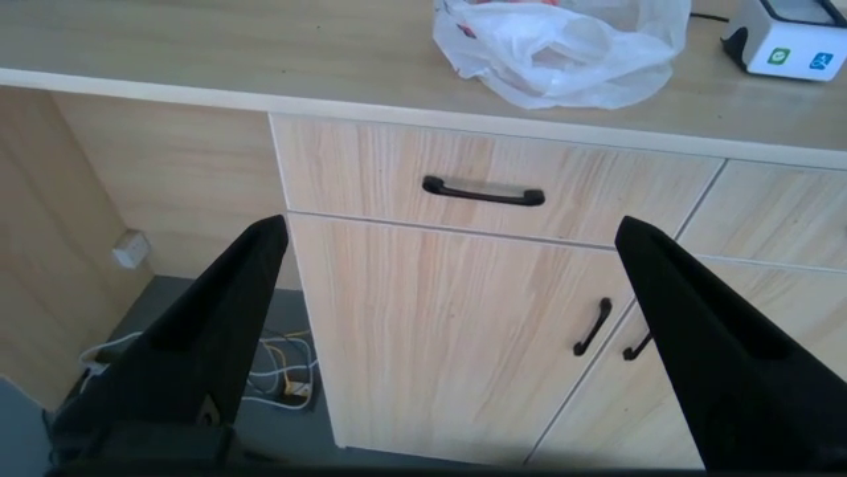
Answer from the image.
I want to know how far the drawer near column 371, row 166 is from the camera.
18 inches
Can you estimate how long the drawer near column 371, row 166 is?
17 inches
